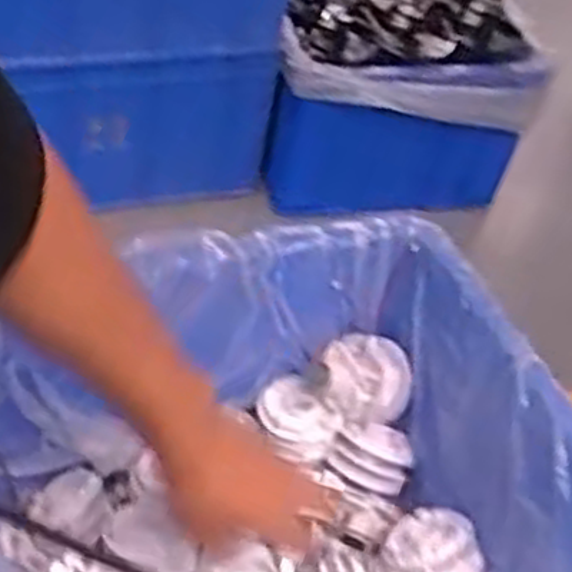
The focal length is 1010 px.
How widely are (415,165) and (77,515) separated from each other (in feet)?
2.839

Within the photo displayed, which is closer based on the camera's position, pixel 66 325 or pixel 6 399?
pixel 66 325

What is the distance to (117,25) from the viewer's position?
4.333ft

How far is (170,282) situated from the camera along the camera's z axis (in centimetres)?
71.9

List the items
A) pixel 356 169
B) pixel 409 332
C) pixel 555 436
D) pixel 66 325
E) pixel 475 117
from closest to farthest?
1. pixel 66 325
2. pixel 555 436
3. pixel 409 332
4. pixel 475 117
5. pixel 356 169

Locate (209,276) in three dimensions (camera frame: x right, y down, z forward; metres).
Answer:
(-0.055, -0.007, 0.727)

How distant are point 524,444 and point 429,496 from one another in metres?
0.126

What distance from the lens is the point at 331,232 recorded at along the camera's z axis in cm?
76.9

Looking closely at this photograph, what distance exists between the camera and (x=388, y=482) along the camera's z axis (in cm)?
81.3

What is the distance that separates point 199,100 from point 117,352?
1.005 metres

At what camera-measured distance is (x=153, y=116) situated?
4.916ft

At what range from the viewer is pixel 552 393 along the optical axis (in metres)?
0.668

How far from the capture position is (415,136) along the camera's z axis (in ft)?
4.681

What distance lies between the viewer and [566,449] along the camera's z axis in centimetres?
66.8

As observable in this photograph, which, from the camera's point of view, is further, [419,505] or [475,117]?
[475,117]

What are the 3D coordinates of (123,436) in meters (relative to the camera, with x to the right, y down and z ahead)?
(-0.131, 0.122, 0.809)

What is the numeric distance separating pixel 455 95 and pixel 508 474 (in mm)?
741

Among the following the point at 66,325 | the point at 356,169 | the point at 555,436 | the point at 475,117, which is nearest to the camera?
the point at 66,325

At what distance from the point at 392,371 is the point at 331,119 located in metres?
0.686

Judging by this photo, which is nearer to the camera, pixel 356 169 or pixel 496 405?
pixel 496 405

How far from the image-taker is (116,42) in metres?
1.337

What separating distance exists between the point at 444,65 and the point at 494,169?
187mm

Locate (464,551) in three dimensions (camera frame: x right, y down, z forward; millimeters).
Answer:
(131, 196, 753)
